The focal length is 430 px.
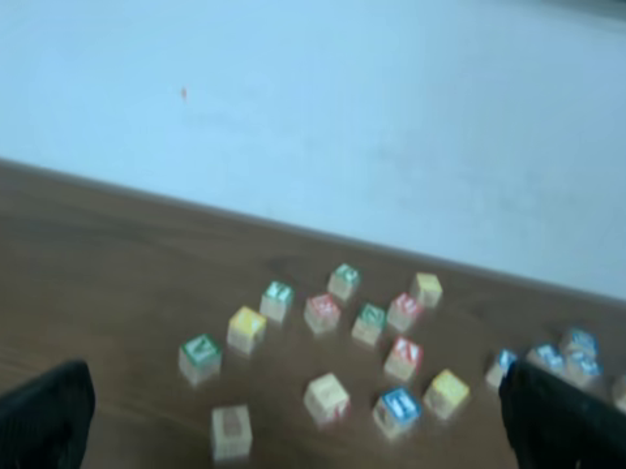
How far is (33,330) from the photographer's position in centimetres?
41.1

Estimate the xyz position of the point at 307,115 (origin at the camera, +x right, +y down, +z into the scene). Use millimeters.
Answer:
(-9, -159, 565)

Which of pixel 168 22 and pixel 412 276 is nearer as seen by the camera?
pixel 168 22

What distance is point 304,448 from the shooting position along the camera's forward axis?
38.1cm

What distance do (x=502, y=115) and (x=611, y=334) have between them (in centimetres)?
35.4

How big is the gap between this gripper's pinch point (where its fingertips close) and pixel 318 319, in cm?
39.1

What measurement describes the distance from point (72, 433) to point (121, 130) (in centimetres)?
59.2

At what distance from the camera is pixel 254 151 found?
0.600 metres

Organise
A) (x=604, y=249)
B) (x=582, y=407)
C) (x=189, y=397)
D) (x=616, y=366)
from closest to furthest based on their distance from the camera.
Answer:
1. (x=582, y=407)
2. (x=189, y=397)
3. (x=616, y=366)
4. (x=604, y=249)

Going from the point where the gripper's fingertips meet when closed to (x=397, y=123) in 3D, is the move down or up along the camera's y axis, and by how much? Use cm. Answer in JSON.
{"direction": "up", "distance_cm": 18.0}

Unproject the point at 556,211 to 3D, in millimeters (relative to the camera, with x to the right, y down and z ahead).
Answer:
(346, -33, 618)

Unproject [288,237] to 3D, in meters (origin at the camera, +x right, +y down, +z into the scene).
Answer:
(-0.037, 0.005, 0.633)

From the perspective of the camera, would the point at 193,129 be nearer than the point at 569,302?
Yes

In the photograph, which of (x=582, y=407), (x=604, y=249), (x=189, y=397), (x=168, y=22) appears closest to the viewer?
(x=582, y=407)

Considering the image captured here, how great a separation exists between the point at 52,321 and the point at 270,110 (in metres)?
0.362

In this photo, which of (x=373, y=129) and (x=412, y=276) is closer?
(x=373, y=129)

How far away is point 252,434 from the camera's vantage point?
1.246ft

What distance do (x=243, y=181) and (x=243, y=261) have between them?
130mm

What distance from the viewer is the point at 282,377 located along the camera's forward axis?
437 millimetres

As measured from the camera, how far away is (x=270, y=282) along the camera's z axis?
547mm

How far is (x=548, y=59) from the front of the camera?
50.8 centimetres

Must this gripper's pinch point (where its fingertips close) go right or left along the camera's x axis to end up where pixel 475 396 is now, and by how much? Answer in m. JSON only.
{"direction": "right", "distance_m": 0.184}

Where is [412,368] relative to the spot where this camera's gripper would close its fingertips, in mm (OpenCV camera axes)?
(110, 108, 358)

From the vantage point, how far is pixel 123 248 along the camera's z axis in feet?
1.758

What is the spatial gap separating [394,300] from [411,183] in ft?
0.592

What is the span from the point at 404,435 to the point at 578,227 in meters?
0.419

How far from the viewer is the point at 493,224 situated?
0.638 m
